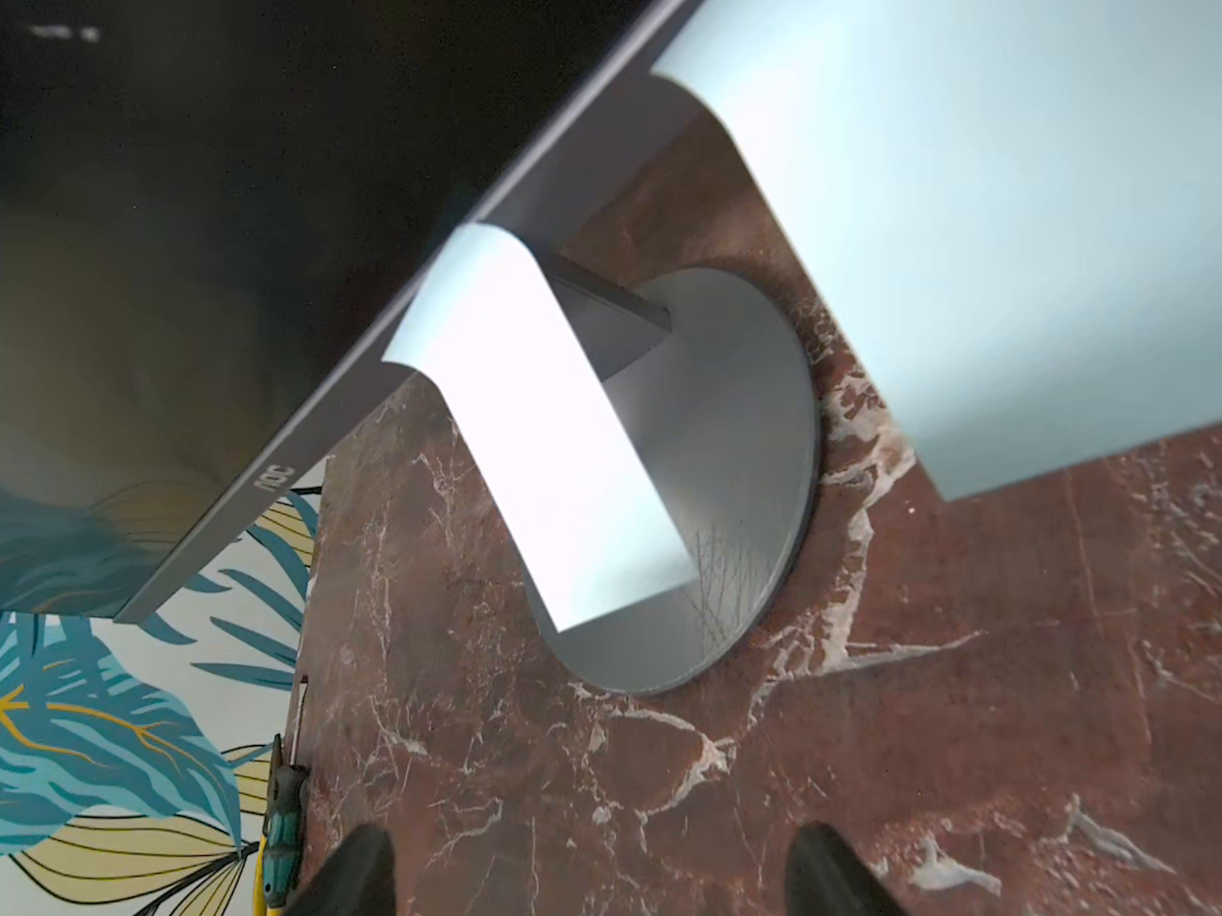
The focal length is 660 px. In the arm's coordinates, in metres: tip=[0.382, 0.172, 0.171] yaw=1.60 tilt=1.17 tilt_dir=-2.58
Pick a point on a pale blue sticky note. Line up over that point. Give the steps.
Pale blue sticky note: at (1038, 104)
Going straight down, the gripper lands at: (1025, 841)
Gap right in the picture ≈ 0.077 m
Gap up in the picture ≈ 0.071 m
Picture right, in the arm's axes = (cos(yaw), sin(yaw)) = (cos(1.60), sin(1.60)) = (-0.029, 1.000)
Picture up, in the arm's axes = (-sin(yaw), cos(yaw)) = (-1.000, -0.029)
Move = gap right * picture right + gap up * picture up = 0.077 * (-0.029, 1.000) + 0.071 * (-1.000, -0.029) = (-0.073, 0.075) m
New position = tip + move = (0.382, 0.172) + (-0.073, 0.075) = (0.309, 0.247) m
Length of the move = sqrt((-0.073)^2 + 0.075^2) = 0.105 m
Lined up already (within 0.02 m)? 0.105 >= 0.02, so no
